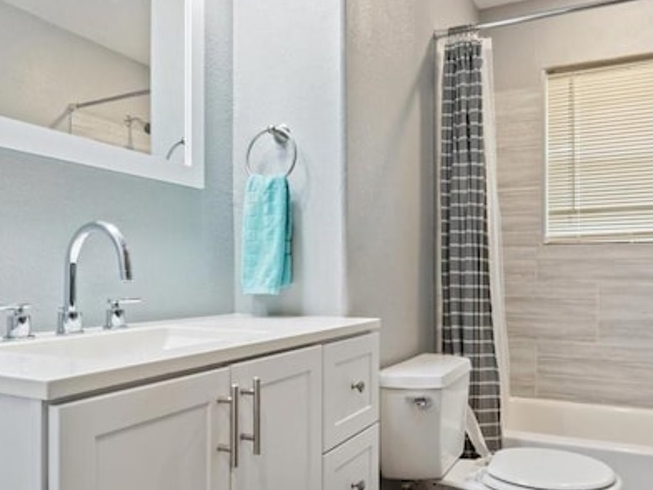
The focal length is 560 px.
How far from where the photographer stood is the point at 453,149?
2315mm

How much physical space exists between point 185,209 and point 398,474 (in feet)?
3.49

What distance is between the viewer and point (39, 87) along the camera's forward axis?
1365mm

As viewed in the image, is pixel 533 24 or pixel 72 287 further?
pixel 533 24

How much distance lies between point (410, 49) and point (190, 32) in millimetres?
864

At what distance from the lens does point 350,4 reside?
70.6 inches

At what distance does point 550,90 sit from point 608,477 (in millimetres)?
2016

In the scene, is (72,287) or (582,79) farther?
(582,79)

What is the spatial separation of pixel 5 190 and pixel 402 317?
134 cm

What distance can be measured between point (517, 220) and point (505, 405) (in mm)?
1062

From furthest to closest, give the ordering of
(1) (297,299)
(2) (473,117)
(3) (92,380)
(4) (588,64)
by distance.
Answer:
1. (4) (588,64)
2. (2) (473,117)
3. (1) (297,299)
4. (3) (92,380)

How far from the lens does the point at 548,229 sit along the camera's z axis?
2.86m

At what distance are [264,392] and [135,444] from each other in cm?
31

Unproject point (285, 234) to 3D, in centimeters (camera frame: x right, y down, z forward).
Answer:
(-12, -3, 174)

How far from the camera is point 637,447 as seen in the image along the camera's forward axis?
206 cm

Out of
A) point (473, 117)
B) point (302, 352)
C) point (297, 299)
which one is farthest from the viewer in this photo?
point (473, 117)

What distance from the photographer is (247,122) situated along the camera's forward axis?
1.92 metres

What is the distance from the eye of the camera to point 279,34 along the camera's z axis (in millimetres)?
1870

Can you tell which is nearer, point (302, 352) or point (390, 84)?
point (302, 352)

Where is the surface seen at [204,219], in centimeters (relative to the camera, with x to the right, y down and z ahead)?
(-38, -8, 181)

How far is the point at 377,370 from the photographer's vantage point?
1565mm

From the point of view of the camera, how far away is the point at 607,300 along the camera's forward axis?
2674 millimetres

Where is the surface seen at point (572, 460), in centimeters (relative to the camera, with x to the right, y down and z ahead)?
(84, 73, 179)
